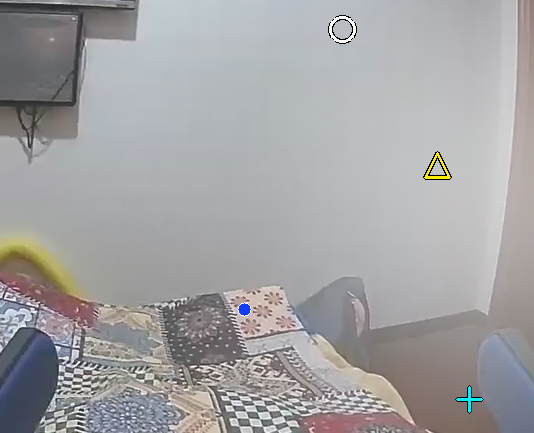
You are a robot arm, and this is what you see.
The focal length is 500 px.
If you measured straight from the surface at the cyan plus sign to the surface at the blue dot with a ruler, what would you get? 1.17 m
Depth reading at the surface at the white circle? 1.78 m
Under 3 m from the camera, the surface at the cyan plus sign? Yep
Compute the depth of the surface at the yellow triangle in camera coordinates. 2.07 m
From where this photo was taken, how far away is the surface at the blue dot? 1.02 m
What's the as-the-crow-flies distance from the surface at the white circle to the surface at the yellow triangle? 0.73 m
